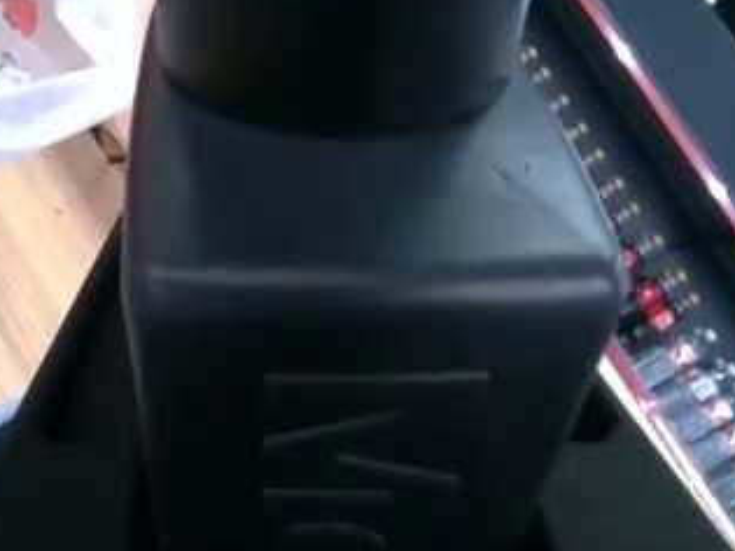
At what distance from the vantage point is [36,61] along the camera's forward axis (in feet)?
0.84

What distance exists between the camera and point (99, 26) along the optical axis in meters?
0.25

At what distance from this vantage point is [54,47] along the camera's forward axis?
0.25 meters

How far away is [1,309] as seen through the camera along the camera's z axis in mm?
239

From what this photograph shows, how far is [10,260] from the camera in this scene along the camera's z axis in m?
0.26

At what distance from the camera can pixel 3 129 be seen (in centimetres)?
17.8

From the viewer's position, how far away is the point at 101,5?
0.26 metres

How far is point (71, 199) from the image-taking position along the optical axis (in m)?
0.34
